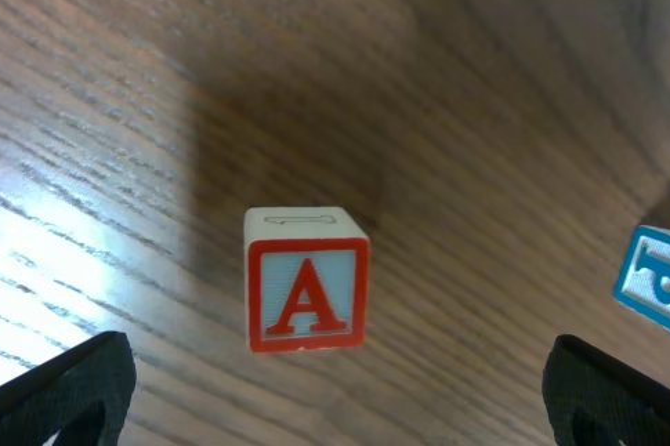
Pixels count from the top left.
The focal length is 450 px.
(1) Along the gripper's pointing direction, would the block at column 308, row 247 lie beyond a 40 millimeters advance? (Y/N)
Solution: N
(2) Which way is the block at column 308, row 247 from the fingertips, left or right, and how far? Use mm. Number only. Count right as positive.
Solution: -5
(3) Robot, how far up or down in your own frame do you need to shift to line up with the block at column 308, row 247? Use mm. Number only. Use signs: + is down.
Solution: -15
